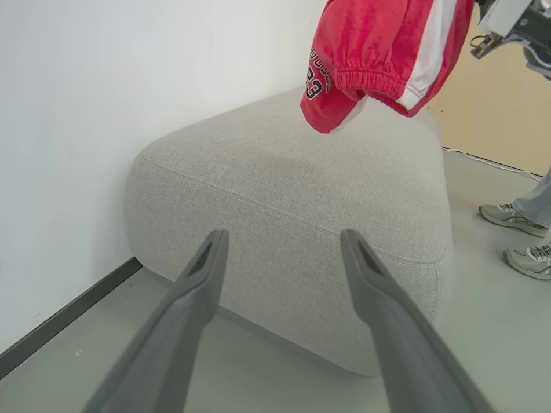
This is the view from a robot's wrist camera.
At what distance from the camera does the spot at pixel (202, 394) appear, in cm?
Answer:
48.0 centimeters
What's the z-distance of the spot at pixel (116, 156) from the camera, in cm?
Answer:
50.7 centimeters
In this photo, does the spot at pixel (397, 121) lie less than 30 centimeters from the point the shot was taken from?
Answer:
no
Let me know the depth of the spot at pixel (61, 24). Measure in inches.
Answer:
13.8 inches
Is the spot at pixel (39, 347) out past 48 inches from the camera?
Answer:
no
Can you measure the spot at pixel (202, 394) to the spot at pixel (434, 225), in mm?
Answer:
461 millimeters
